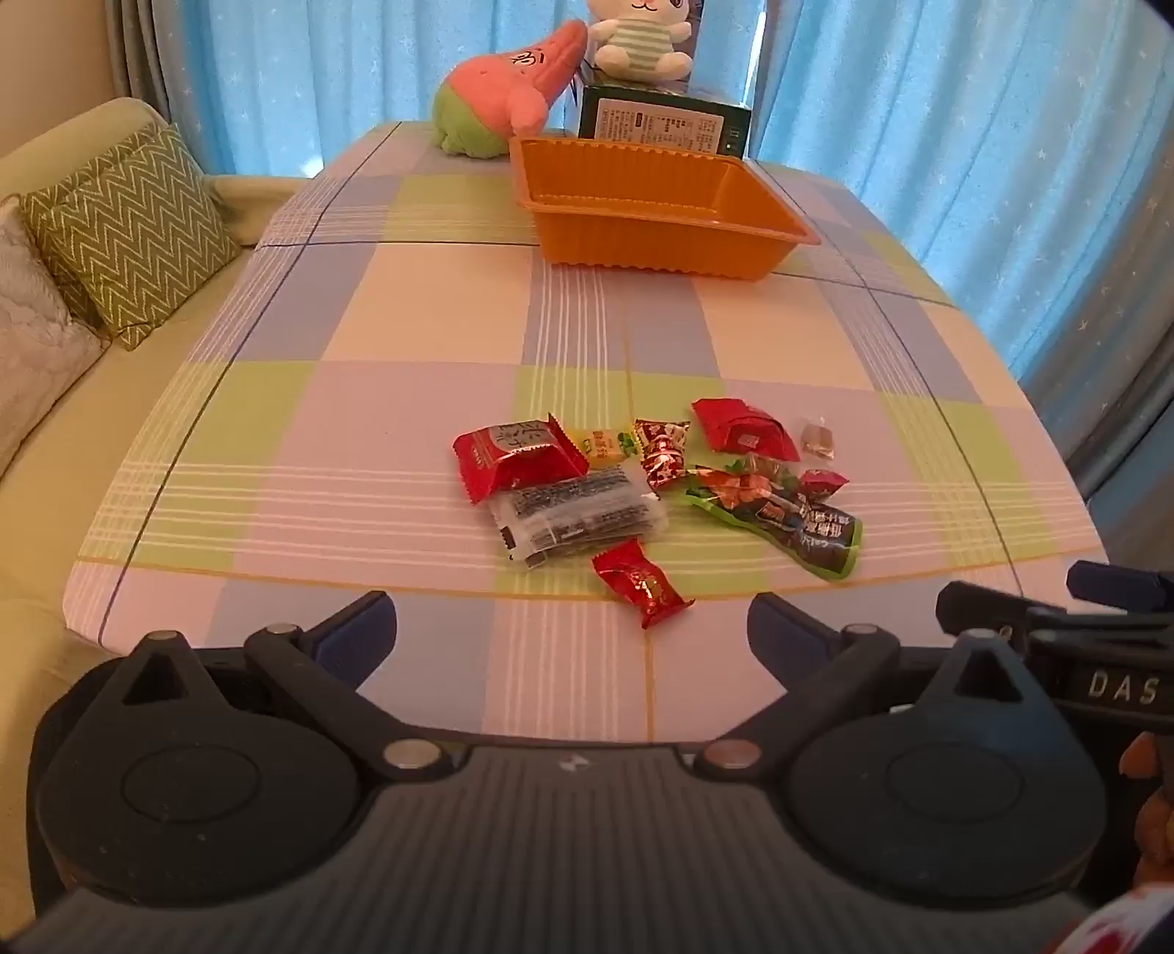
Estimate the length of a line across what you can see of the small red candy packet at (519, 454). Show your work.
True size ≈ 3.5 cm
Endpoints: (512, 424), (528, 486)
Size in pixels = √((528 - 512)² + (486 - 424)²) = 64 px
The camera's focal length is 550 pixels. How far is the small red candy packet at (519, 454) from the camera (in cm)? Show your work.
Depth = focal length × true size / size in pixels = 550 × 3.5 / 64 = 30.1 cm
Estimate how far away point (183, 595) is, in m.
0.234
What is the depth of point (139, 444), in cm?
28.9
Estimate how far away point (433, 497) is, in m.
0.297
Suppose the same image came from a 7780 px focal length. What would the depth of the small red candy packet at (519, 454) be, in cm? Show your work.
Depth = focal length × true size / size in pixels = 7780 × 3.5 / 64 = 425.5 cm
